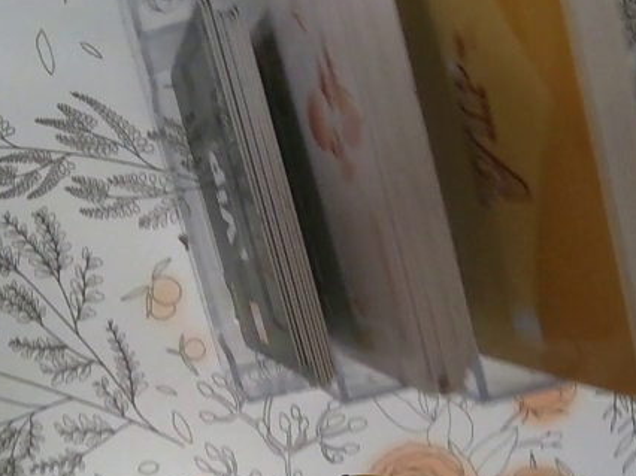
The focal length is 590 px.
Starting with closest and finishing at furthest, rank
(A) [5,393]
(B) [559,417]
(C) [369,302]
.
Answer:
(C) [369,302]
(A) [5,393]
(B) [559,417]

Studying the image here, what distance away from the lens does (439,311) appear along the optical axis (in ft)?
0.365

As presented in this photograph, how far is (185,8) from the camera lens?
179 mm

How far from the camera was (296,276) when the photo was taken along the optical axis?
0.424 ft

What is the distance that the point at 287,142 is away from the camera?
146mm

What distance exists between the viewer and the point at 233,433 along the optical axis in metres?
0.182

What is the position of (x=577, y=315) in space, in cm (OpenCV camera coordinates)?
(4.4, 1.3, 10.1)

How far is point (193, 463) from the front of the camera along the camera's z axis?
0.594 ft

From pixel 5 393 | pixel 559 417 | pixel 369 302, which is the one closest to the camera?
pixel 369 302

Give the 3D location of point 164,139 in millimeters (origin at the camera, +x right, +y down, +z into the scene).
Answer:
(-47, -30, 179)

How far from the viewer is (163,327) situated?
179 millimetres

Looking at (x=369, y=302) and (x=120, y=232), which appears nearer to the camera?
(x=369, y=302)

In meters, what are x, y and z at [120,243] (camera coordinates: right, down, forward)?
(-0.061, 0.002, 0.177)

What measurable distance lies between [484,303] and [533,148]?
0.128 ft

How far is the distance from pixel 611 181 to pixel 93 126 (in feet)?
0.471

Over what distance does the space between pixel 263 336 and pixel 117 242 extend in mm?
58

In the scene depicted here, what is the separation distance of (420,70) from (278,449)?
123mm

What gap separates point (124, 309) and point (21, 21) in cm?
9.2

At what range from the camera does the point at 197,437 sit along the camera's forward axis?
0.181 metres

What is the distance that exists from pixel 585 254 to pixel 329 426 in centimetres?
11.4

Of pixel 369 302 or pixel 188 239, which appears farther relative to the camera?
pixel 188 239

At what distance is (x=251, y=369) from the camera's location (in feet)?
0.600
